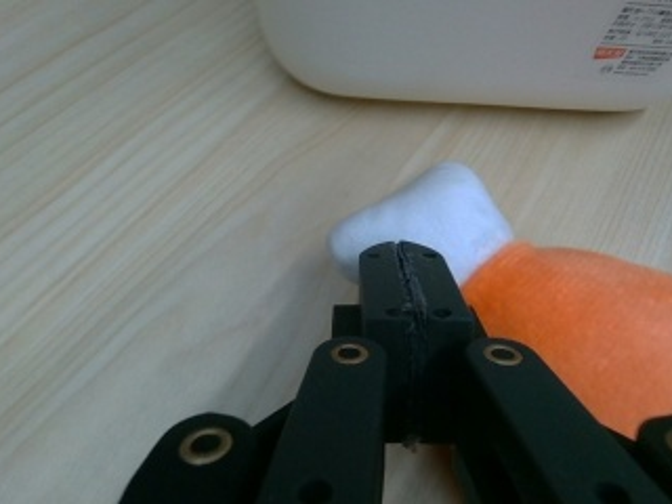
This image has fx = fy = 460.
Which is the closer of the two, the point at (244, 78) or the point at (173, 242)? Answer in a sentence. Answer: It's the point at (173, 242).
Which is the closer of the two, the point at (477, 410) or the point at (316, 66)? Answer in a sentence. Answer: It's the point at (477, 410).
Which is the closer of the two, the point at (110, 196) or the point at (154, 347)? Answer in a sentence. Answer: It's the point at (154, 347).
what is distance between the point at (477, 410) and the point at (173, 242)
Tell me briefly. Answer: About 11.2 cm, straight-line.
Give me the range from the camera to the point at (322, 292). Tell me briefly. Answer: Depth: 14.1 cm.
